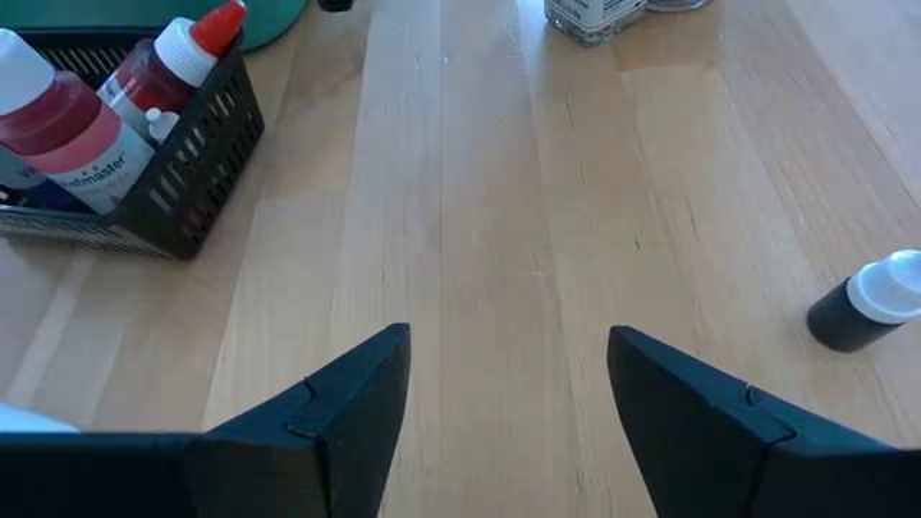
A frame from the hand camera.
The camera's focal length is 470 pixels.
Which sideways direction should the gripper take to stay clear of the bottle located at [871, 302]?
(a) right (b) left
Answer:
b
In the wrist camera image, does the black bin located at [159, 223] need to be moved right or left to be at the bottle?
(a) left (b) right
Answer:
b
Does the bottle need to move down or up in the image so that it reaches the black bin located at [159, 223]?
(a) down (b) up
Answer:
b
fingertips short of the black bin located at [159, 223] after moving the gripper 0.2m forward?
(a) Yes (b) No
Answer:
b
